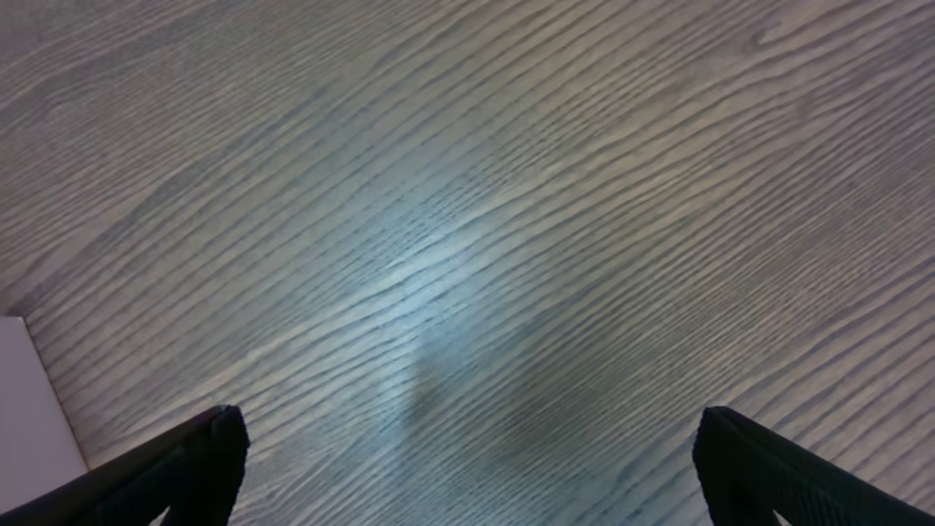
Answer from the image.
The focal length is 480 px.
Input: Give me the side offset to the box at pixel 29,417, measured from the fingertips. Answer in m. No need to be exact.
Output: left: 0.23 m
Input: How far past the fingertips, in the pointing direction, is the box at pixel 29,417? Answer in m. No need to be exact.
Output: about 0.12 m
